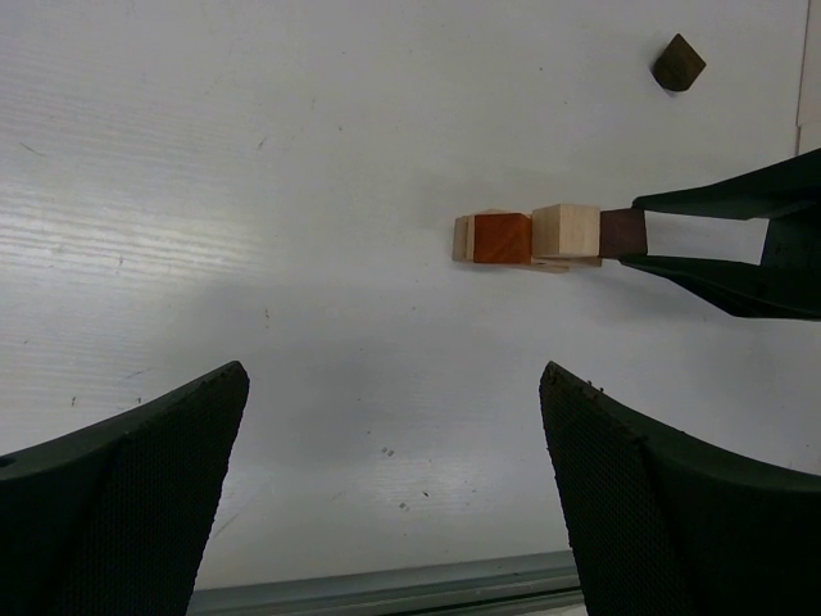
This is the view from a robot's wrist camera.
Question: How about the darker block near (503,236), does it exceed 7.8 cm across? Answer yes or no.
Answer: No

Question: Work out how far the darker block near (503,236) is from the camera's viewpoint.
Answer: 29.8 cm

